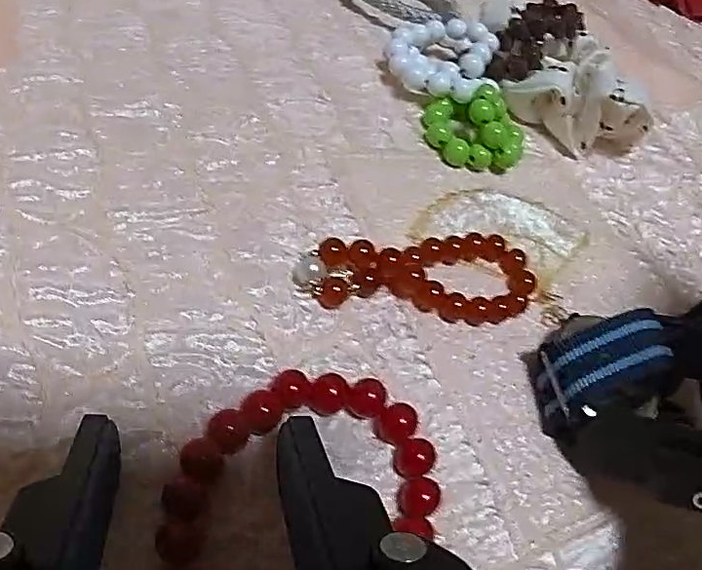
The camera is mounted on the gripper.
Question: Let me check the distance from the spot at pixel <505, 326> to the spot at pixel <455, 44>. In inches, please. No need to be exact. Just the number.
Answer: 5

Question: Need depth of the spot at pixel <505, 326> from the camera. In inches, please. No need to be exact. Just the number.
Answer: 7

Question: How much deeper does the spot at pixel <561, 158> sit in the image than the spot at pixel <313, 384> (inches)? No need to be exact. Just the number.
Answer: 4

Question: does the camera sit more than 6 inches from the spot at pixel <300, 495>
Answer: no

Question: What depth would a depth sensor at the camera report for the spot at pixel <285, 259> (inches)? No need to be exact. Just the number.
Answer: 6

